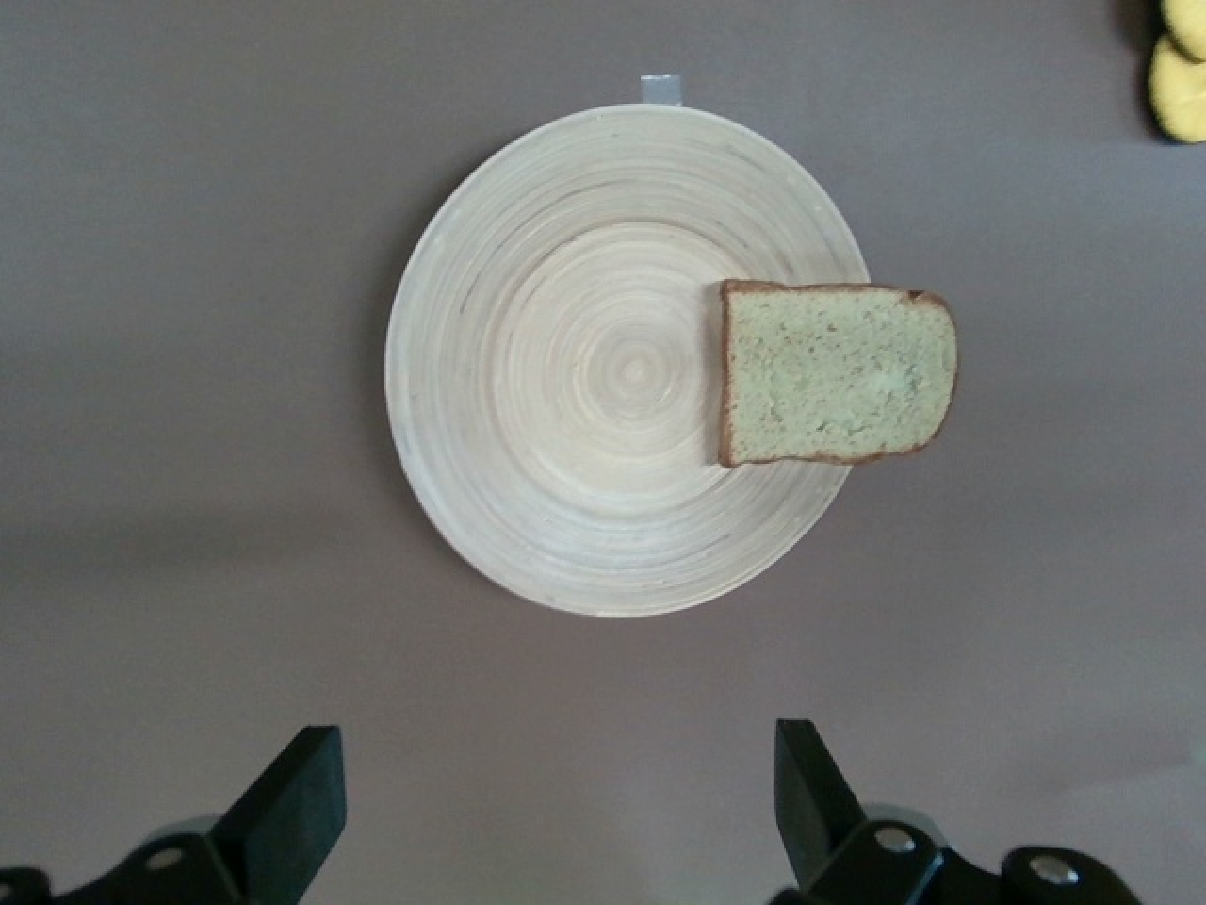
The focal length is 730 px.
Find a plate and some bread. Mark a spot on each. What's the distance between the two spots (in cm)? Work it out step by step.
Plate: pixel (554, 338), depth ≈ 43.4 cm
Bread: pixel (839, 372), depth ≈ 44.3 cm
Offset in the image plane ≈ 17.3 cm
Depth offset = 44.3 - 43.4 = 0.9 cm
Total distance = √(offset in the image plane² + depth offset²) = √(17.3² + 0.9²) = 17.3 cm
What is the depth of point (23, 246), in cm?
35.9
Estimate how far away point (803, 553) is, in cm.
54.0
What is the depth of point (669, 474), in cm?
47.6
